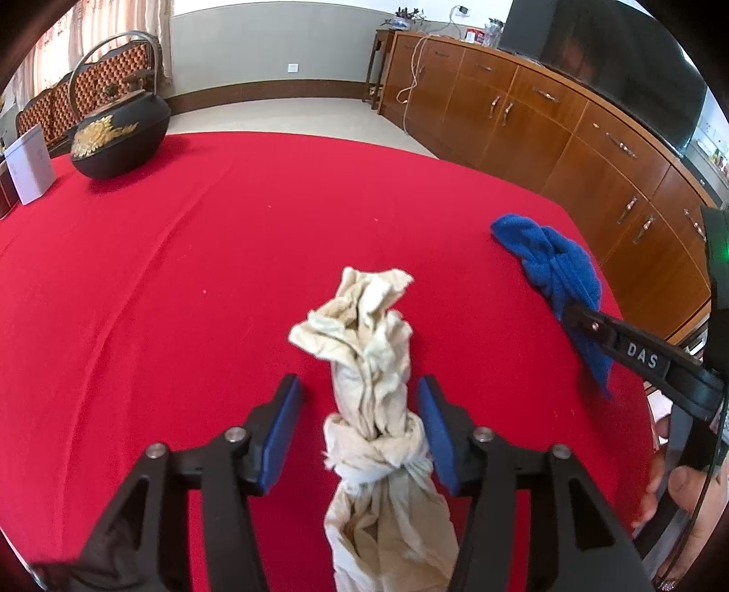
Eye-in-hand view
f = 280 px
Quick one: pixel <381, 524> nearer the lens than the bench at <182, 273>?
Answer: Yes
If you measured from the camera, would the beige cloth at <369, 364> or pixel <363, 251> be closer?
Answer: beige cloth at <369, 364>
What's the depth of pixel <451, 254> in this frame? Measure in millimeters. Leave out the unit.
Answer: 196
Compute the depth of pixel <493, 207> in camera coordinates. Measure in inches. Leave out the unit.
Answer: 10.1
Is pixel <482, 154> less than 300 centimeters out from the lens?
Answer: Yes
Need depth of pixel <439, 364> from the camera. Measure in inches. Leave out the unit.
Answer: 5.6
